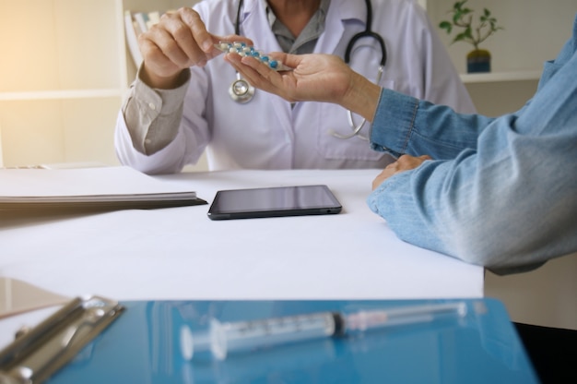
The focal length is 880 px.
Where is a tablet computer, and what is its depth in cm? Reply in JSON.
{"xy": [274, 202], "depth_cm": 106.2}
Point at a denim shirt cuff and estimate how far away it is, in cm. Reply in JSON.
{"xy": [393, 122], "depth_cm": 116.8}
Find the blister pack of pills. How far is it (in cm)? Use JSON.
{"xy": [252, 54], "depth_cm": 121.5}
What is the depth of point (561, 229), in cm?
81.1
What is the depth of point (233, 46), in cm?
122.0
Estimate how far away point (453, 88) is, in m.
1.59
